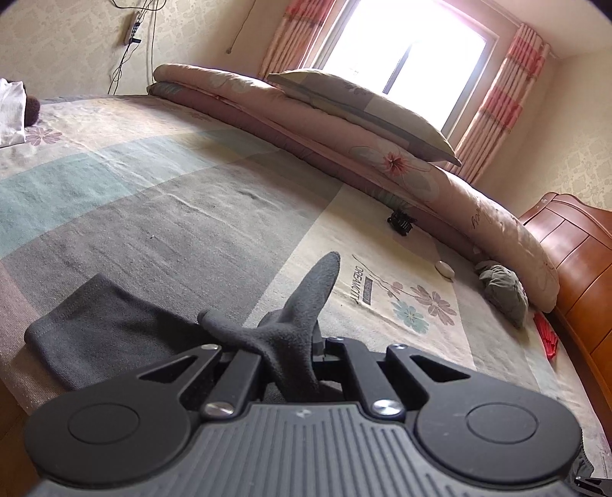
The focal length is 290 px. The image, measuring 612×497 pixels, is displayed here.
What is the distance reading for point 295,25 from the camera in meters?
1.898

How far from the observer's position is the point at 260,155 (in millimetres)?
733

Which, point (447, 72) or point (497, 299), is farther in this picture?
point (447, 72)

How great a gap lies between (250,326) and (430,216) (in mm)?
777

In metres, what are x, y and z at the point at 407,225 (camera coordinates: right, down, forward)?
(0.285, -0.089, 0.738)

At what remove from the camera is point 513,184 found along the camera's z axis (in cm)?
191.0

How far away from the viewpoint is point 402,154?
81.3 cm

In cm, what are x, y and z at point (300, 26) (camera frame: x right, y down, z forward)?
(-2.2, -203.4, 188.8)

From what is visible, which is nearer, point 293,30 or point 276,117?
point 276,117

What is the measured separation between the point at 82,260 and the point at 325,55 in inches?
107.56

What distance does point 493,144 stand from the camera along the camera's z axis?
6.402 feet

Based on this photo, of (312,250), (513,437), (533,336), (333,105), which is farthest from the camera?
(333,105)

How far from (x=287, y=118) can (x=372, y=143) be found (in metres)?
0.288

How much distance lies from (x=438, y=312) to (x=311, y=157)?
0.637 metres

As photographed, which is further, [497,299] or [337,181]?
[337,181]

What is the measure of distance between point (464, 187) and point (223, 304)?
2.938 feet

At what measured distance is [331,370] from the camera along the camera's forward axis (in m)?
0.102

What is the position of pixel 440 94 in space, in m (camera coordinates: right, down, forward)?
(1.276, -1.520, 2.107)

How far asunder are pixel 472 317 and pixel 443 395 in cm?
56.6

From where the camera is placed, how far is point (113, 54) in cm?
100.2

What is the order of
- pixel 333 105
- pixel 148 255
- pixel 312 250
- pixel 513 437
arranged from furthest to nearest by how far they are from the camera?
1. pixel 333 105
2. pixel 312 250
3. pixel 148 255
4. pixel 513 437

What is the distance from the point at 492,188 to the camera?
214.4cm

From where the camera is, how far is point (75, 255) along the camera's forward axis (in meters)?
0.219
